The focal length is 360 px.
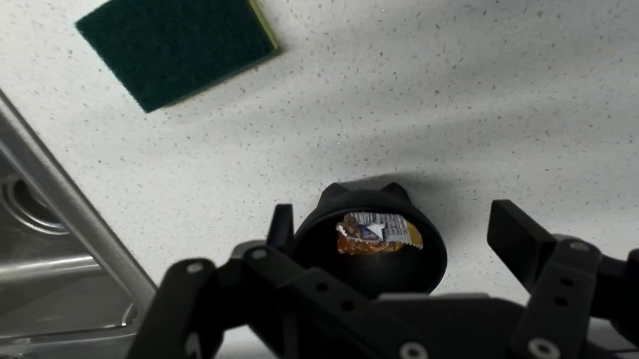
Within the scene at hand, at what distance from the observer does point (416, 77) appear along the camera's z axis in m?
0.26

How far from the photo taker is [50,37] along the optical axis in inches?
10.16

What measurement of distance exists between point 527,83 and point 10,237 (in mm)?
743

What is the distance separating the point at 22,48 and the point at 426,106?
11.71 inches

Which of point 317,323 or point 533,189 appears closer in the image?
point 317,323

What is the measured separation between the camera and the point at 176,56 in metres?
0.24

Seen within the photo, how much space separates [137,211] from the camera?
35.3cm

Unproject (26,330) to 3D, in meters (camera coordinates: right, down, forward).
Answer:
(-0.433, 0.226, 0.532)

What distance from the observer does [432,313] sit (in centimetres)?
8.9

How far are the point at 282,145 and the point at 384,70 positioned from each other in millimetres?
100

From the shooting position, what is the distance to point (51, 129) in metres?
0.30

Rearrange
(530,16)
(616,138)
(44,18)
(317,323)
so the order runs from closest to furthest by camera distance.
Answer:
(317,323) → (530,16) → (44,18) → (616,138)

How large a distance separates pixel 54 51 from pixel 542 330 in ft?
1.08

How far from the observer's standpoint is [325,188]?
32.1 centimetres

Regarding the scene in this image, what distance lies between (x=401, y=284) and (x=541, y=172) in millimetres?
148

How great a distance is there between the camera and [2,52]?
10.53 inches

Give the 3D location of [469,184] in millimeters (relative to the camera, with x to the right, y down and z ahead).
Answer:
(124, 7, 309)

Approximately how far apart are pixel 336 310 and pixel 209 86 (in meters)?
0.23

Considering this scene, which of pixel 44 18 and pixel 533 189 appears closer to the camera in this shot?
pixel 44 18

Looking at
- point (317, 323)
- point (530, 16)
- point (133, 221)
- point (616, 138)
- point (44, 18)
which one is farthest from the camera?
point (133, 221)

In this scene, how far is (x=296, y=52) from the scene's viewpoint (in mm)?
253

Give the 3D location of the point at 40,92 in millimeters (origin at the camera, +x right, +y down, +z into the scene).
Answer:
(-220, -64, 285)

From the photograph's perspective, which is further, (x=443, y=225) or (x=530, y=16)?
(x=443, y=225)
